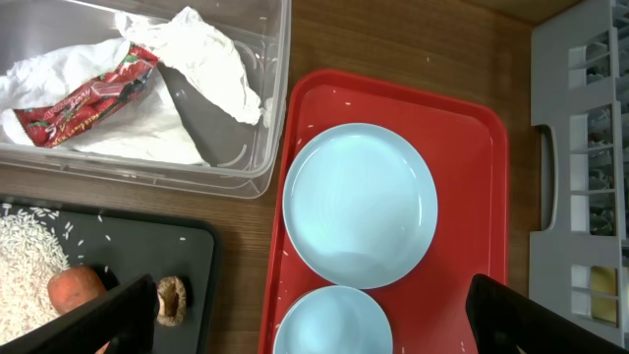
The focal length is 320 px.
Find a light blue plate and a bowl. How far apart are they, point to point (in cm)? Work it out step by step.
Light blue plate: pixel (361, 207), depth: about 37.3 cm
Bowl: pixel (335, 323), depth: about 34.2 cm
Gap across the image: about 12.5 cm
Depth gap = 37.3 - 34.2 = 3.1 cm
Total distance = sqrt(gap across the image^2 + depth gap^2) = sqrt(12.5^2 + 3.1^2) = 12.9 cm
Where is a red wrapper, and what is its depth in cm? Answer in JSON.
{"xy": [53, 123], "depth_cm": 27.7}
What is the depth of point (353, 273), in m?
0.35
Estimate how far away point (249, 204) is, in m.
0.35
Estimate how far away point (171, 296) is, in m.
0.29
